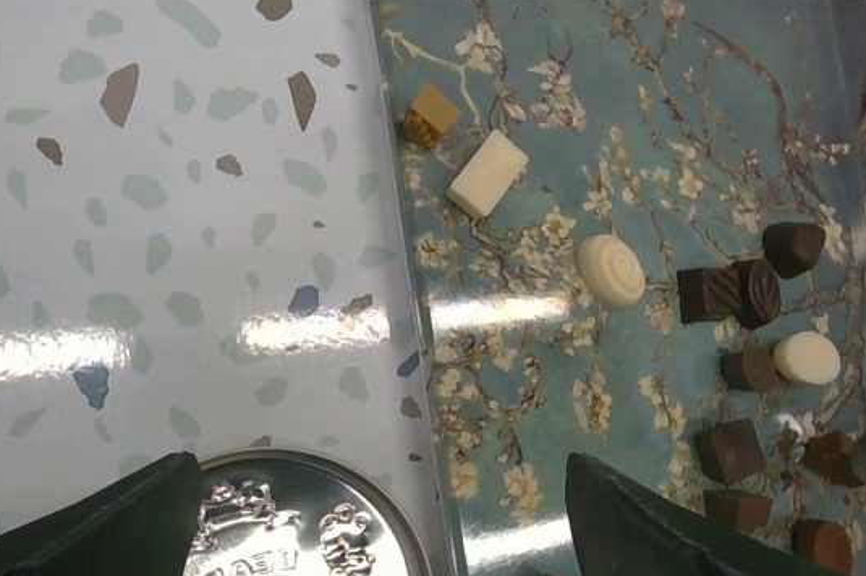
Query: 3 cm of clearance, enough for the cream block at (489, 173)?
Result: Yes.
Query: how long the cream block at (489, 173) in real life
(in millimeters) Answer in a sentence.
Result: Tip to tip, the cream block at (489, 173) measures about 38 mm.
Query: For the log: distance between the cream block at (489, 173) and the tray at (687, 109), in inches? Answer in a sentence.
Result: The distance from the cream block at (489, 173) to the tray at (687, 109) is 5.3 in.
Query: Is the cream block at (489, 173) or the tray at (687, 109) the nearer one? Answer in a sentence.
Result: In the comparison between the cream block at (489, 173) and the tray at (687, 109), the closer to the camera is the cream block.
